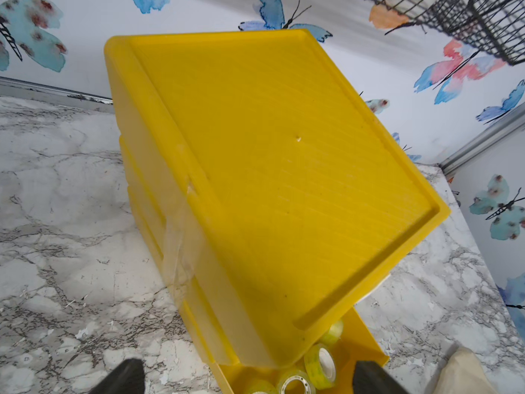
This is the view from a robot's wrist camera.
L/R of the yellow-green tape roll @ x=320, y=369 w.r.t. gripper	right
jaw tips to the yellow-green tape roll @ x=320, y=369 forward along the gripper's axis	13.5 cm
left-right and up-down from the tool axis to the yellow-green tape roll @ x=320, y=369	right: 8.7 cm, down: 18.6 cm
